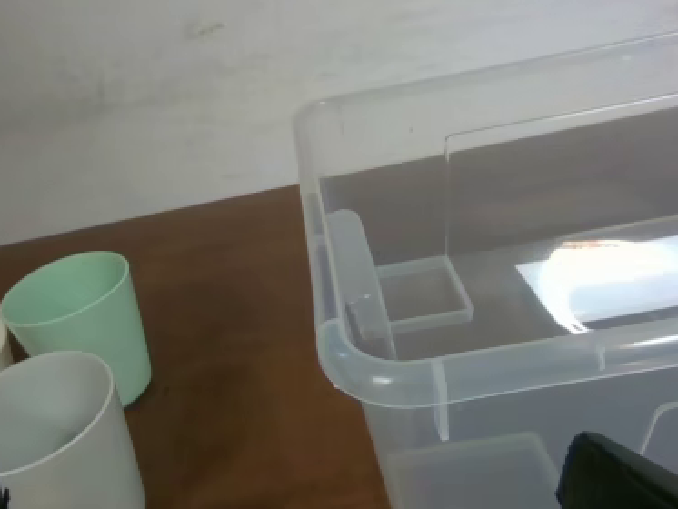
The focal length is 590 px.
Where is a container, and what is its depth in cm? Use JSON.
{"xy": [586, 209], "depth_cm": 41.9}
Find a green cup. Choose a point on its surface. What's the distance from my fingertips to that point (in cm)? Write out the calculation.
Where the fingertips would meet: pixel (282, 468), depth ≈ 9.5 cm
Green cup: pixel (73, 282), depth ≈ 37.5 cm
Forward = object depth - fingertip depth = 37.5 - 9.5 = 28.0 cm
Right of the fingertips ≈ -13.6 cm
Down from the fingertips ≈ -1.9 cm
Straight-line distance = √(forward² + right² + down²) = √(28.0² + (-13.6)² + (-1.9)²) = 31.2 cm
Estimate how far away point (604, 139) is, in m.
0.394
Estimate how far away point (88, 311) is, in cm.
32.1
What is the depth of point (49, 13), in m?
0.531
